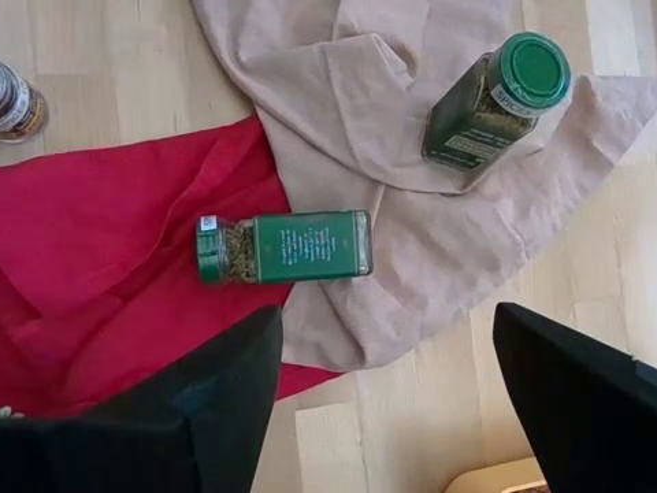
**Question:** How much lateral travel brings the tool tip in line with the red cloth seen at (78,274)?
a: 170 mm to the right b: 170 mm to the left
**Answer:** b

**Question:** Distance the end effector must still advance to come level with the red cloth seen at (78,274)?
a: 143 mm b: 634 mm c: 68 mm d: 302 mm
**Answer:** a

